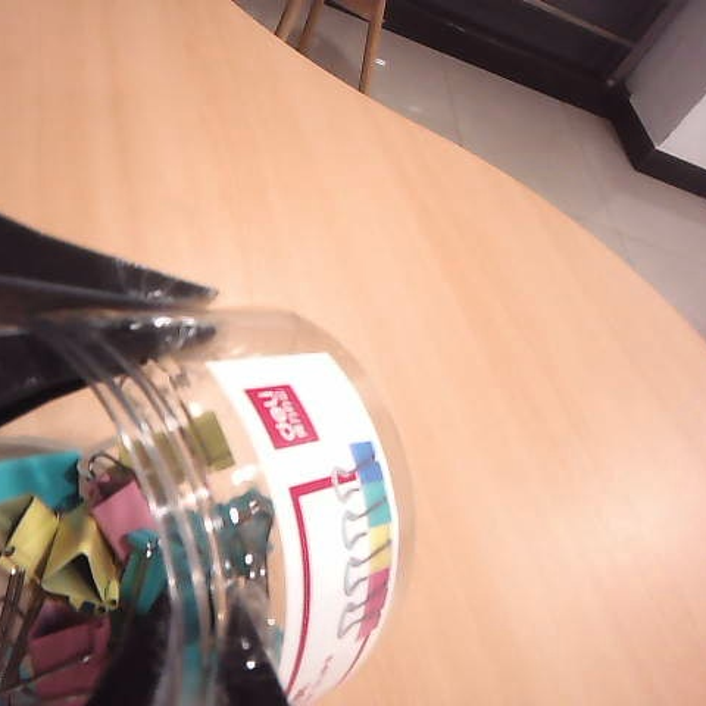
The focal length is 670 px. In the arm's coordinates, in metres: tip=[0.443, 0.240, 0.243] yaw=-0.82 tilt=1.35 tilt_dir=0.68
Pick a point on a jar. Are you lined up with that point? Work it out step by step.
Jar: at (250, 437)
Spot straight below the gripper: below the image
Error right in the image: about 0.015 m
Error up in the image: about 0.054 m
Image right, in the arm's axes = (cos(yaw), sin(yaw)) = (cos(-0.82), sin(-0.82)) = (0.682, -0.731)
Image up, in the arm's axes = (-sin(yaw), cos(yaw)) = (0.731, 0.682)
Move = error right * image right + error up * image up = 0.015 * (0.682, -0.731) + 0.054 * (0.731, 0.682) = (0.050, 0.026) m
New position = tip + move = (0.443, 0.240) + (0.050, 0.026) = (0.493, 0.266) m
Length of the move = sqrt(0.050^2 + 0.026^2) = 0.056 m
Lined up (within 0.02 m)? 0.056 >= 0.02, so no
